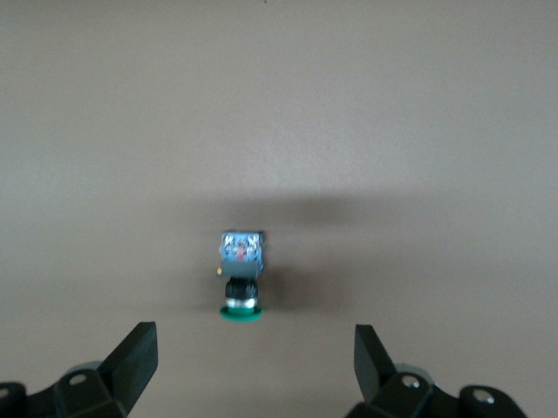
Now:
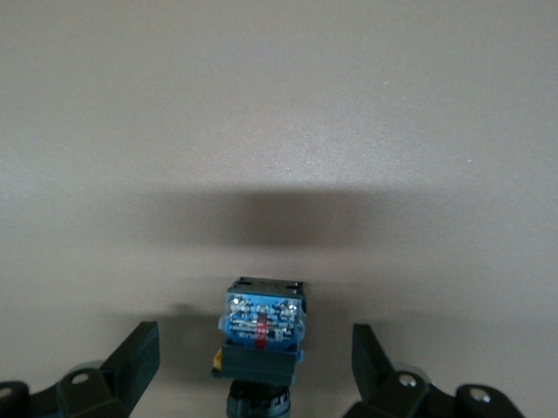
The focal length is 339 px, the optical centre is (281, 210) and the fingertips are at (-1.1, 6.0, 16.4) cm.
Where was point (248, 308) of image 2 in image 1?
[233, 241]
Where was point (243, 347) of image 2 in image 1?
[232, 260]
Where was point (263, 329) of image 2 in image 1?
[241, 251]
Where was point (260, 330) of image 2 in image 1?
[239, 251]
